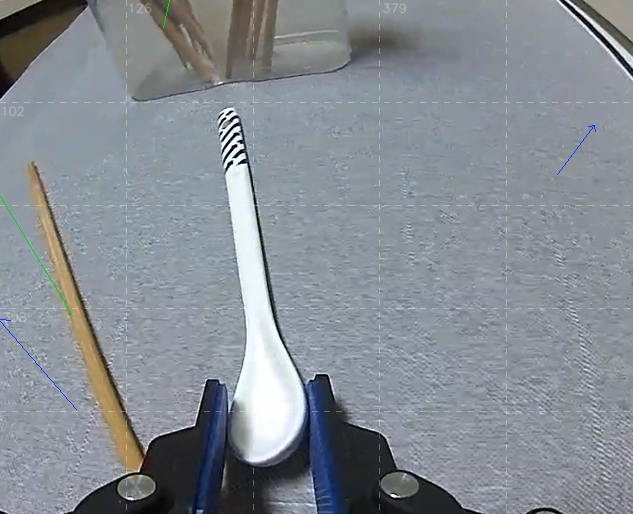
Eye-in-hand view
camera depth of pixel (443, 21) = 284 millimetres.
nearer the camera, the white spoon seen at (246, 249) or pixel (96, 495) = Pixel (96, 495).
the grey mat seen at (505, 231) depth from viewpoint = 161 millimetres.
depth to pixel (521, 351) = 130 millimetres.
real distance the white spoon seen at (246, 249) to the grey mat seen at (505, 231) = 91 millimetres.
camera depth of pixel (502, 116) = 204 millimetres.
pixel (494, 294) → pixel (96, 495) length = 122 millimetres.
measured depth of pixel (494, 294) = 145 millimetres.
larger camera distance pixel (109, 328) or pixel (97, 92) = Pixel (97, 92).
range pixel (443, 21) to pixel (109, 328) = 266 millimetres.
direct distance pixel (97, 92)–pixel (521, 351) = 315 millimetres.
